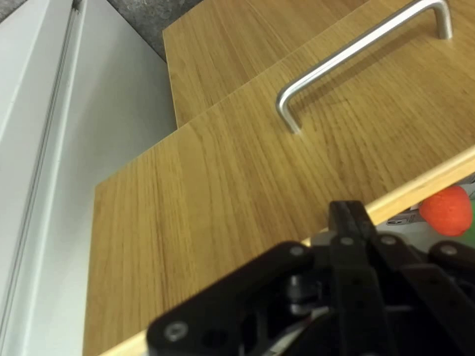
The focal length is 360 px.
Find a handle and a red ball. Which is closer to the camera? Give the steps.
Handle: at (345, 53), depth ≈ 19.6 cm
Red ball: at (446, 208), depth ≈ 38.4 cm
Compare the depths: 19.6 < 38.4
Closer: handle
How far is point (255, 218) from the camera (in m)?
0.21
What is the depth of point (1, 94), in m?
0.42
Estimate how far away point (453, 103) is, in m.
0.18
